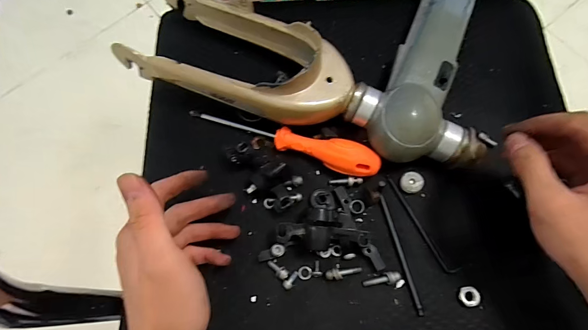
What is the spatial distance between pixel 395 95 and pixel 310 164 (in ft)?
0.35

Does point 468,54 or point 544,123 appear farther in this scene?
point 468,54

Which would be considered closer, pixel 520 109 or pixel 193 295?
pixel 193 295

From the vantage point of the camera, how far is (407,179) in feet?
1.06

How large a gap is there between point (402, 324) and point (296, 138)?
19.7 centimetres

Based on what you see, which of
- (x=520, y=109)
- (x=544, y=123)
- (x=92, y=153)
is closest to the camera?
(x=544, y=123)

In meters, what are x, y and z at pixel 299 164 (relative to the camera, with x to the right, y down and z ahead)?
(0.006, -0.001, 0.333)

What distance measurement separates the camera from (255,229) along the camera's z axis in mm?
314

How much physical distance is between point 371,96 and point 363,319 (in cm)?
20.4

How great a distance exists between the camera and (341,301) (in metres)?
0.29

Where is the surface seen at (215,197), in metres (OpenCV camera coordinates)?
(-0.069, 0.028, 0.283)

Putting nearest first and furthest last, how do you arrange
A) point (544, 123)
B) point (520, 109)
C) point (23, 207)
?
point (544, 123)
point (520, 109)
point (23, 207)

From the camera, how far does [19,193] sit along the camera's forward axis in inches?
32.59

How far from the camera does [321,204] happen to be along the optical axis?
12.46 inches

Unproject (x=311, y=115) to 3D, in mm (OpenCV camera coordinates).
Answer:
(17, -48, 310)

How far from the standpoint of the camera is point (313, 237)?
28.2 cm

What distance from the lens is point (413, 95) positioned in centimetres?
30.9

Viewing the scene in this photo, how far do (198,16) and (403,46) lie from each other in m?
0.23

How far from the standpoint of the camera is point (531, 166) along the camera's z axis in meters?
0.22

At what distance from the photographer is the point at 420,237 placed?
31.0 cm

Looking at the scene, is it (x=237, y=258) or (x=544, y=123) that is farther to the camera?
(x=237, y=258)

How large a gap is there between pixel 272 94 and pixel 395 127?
0.381 feet

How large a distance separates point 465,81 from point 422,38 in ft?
0.23
